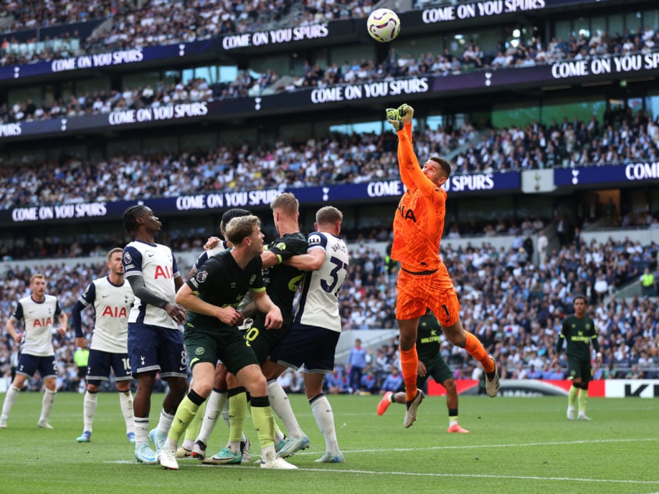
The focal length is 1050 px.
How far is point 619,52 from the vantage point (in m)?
40.6

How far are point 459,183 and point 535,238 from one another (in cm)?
382

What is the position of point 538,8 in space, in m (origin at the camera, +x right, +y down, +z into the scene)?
(8.55, -9.72, 42.79)

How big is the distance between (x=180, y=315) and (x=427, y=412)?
14.6 m

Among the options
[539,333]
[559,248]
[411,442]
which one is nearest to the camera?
[411,442]

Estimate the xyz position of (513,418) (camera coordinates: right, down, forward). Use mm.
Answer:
(3662, 3419, 20899)

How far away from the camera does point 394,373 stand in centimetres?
3439

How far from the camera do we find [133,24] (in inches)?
2244

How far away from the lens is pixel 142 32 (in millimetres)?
56004

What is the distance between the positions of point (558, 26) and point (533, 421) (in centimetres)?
2888

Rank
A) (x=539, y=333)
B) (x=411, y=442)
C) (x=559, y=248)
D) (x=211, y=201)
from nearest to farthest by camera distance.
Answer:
(x=411, y=442) → (x=539, y=333) → (x=559, y=248) → (x=211, y=201)

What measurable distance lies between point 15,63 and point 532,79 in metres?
31.0

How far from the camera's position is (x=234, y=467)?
10.3 m

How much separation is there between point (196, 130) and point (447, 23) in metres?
15.9

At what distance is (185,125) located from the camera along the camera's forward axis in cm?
5571

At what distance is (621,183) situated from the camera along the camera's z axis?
132 ft

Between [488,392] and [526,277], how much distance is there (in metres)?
26.6

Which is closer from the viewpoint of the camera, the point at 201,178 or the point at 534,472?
the point at 534,472

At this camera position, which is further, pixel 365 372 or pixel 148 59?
pixel 148 59

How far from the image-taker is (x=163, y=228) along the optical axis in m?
54.2

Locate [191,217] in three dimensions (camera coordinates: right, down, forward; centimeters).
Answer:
(-716, -153, 5458)

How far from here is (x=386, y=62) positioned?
156 feet

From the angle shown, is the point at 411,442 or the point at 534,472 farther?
the point at 411,442
